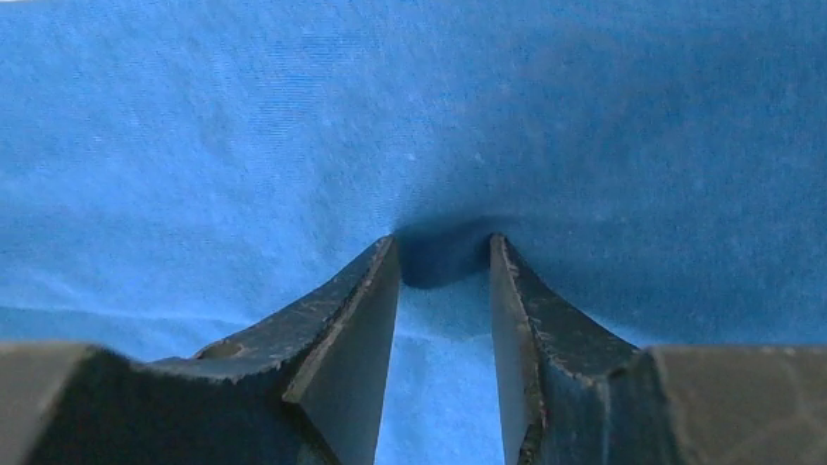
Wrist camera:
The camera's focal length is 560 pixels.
[INFO] fingertips to the blue cloth at (x=655, y=97) (millimetres): 67
